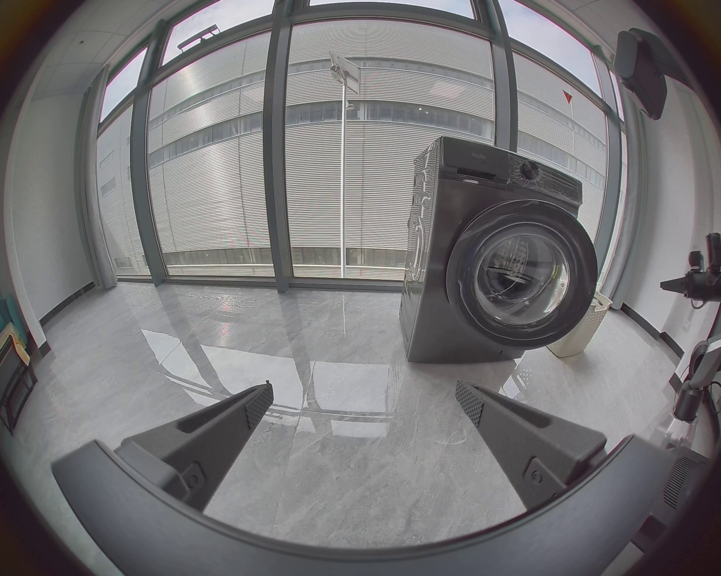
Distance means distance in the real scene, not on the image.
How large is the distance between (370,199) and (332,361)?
3.291 ft

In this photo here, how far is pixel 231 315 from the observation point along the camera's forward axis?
42.26 inches

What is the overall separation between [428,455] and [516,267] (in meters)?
0.690

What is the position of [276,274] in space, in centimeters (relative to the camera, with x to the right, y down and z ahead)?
(-59.2, -8.8, 130.5)

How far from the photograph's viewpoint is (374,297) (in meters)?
1.325

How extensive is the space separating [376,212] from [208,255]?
1440mm

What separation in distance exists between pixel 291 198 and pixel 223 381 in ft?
3.804

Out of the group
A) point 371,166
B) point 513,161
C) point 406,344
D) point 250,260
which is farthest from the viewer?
point 250,260

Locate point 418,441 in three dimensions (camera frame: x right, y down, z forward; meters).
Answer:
(0.182, 0.487, 0.498)

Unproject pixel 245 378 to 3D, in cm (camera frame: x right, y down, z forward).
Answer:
(-47.6, 37.8, 68.8)

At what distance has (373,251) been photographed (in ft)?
4.518

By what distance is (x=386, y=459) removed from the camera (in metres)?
0.450

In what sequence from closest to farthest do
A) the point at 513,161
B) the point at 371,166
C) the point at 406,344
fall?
the point at 513,161 < the point at 406,344 < the point at 371,166

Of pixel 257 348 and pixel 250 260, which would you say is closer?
pixel 257 348

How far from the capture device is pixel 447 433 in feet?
1.677

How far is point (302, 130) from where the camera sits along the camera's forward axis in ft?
3.325

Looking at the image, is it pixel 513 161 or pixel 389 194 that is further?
pixel 389 194

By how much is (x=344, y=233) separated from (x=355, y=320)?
0.614 meters

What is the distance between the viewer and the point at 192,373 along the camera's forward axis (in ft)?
2.156

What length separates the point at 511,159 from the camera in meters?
0.414

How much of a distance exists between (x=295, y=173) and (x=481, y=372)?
5.073 ft

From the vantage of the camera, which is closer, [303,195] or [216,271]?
[303,195]

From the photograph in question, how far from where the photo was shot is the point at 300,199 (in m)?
1.227
